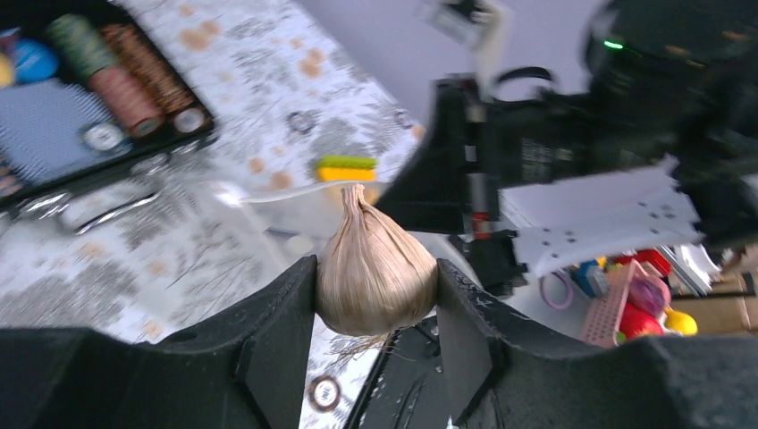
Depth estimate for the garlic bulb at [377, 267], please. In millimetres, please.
About 126 millimetres
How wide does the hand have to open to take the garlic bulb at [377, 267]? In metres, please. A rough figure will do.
About 0.04 metres
